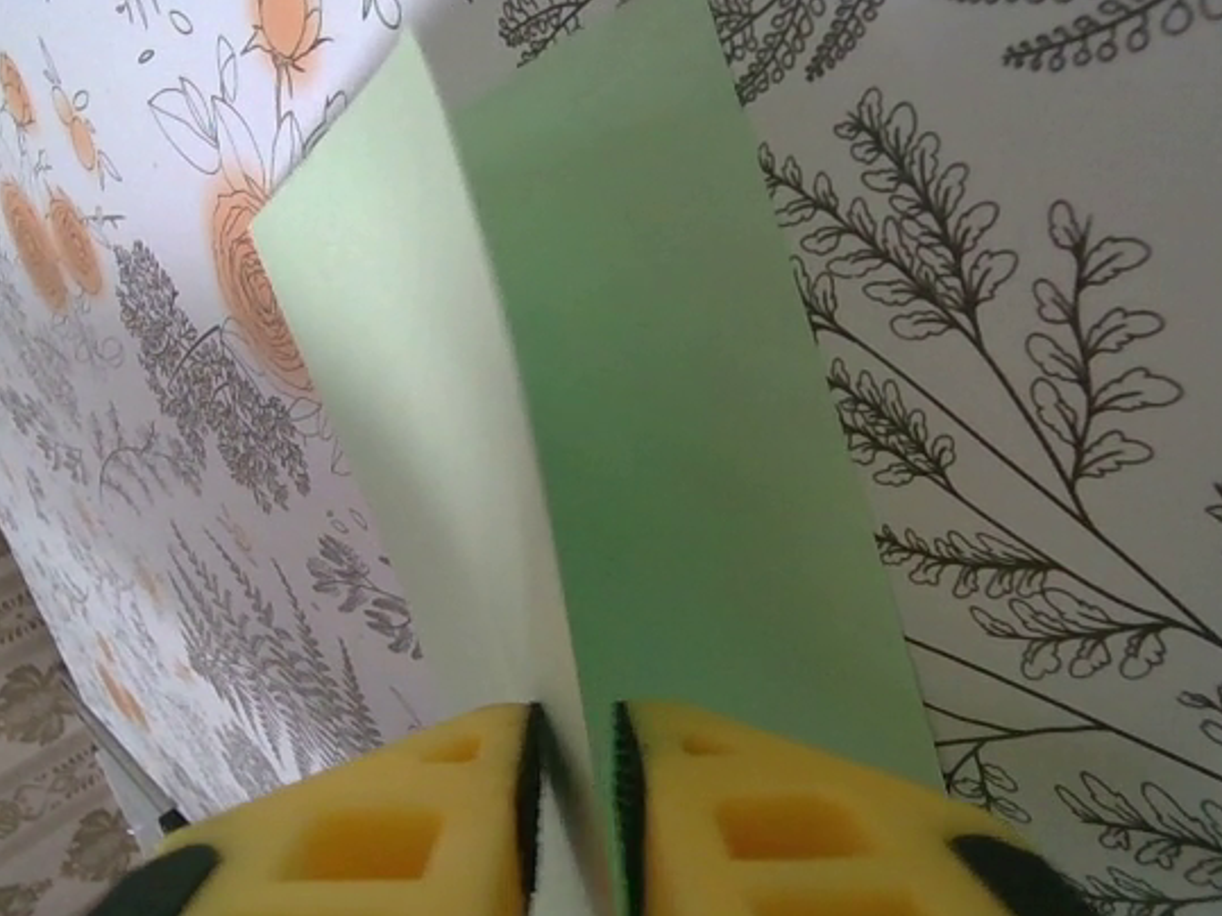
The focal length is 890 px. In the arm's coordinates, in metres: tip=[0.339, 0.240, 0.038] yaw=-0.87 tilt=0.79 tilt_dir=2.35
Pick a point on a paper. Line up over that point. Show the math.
Paper: pixel (676, 427)
Going straight down, the gripper lands at: (580, 740)
Gap right in the picture: about -0.003 m
Gap up in the picture: about 0.030 m
Picture right, in the arm's axes = (cos(yaw), sin(yaw)) = (cos(-0.87), sin(-0.87)) = (0.645, -0.764)
Picture up, in the arm's axes = (-sin(yaw), cos(yaw)) = (0.764, 0.645)
Move = gap right * picture right + gap up * picture up = -0.003 * (0.645, -0.764) + 0.030 * (0.764, 0.645) = (0.021, 0.022) m
Goal = tip + move = (0.339, 0.240) + (0.021, 0.022) = (0.360, 0.262) m
Distance to move = sqrt(0.021^2 + 0.022^2) = 0.030 m
Lined up already (within 0.02 m)? 0.030 >= 0.02, so no
